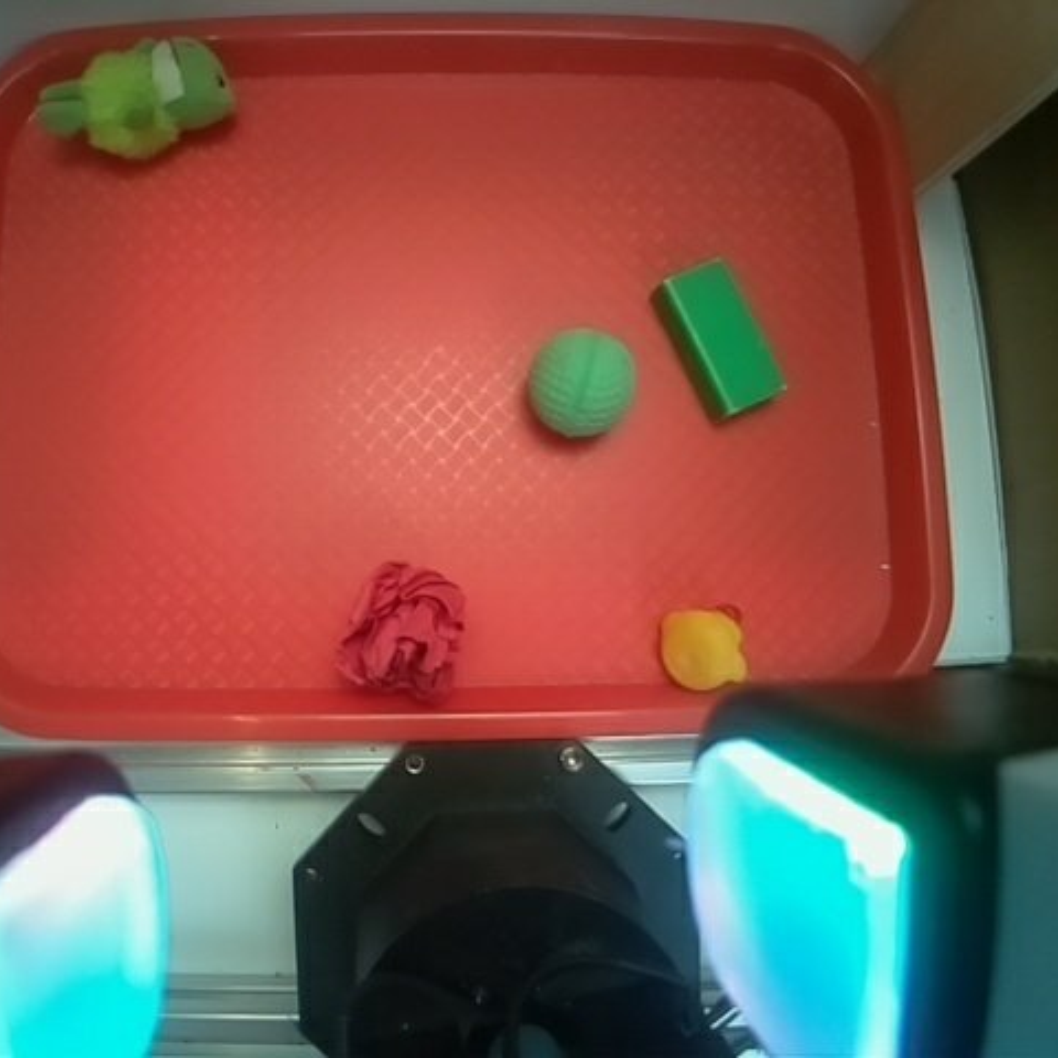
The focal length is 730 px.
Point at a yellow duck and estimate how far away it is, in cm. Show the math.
Pixel: (704, 644)
Opposite edges: (659, 655), (744, 643)
Size in the image = √((744 - 659)² + (655 - 643)²) = 86 px
True size ≈ 3.4 cm
Distance = focal length · true size / size in the image = 730 · 3.4 / 86 = 28.9 cm
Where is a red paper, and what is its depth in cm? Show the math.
Pixel: (404, 631)
Opposite edges: (389, 691), (418, 566)
Size in the image = √((418 - 389)² + (691 - 566)²) = 128 px
True size ≈ 5.0 cm
Distance = focal length · true size / size in the image = 730 · 5.0 / 128 = 28.5 cm
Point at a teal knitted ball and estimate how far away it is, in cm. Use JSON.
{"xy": [583, 382], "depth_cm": 28.2}
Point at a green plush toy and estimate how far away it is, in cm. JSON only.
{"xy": [137, 95], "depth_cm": 29.3}
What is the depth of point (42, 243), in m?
0.311
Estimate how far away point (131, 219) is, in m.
0.312
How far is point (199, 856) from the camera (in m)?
0.291
